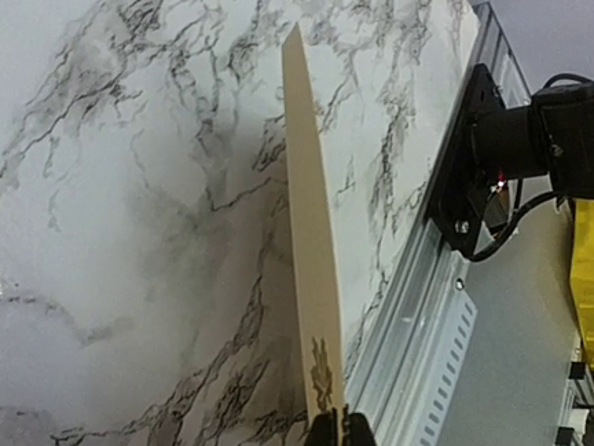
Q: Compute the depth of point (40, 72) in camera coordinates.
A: About 15.2 centimeters.
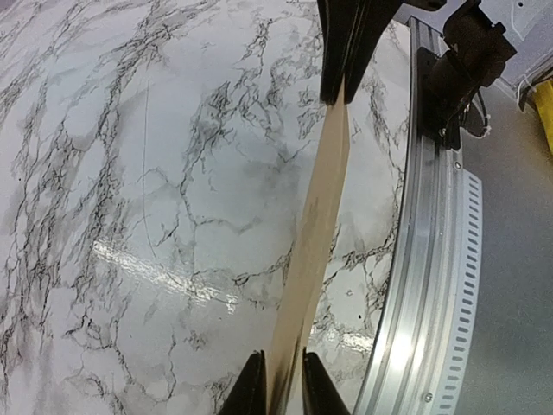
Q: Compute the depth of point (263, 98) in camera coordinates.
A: About 28.8 centimeters.
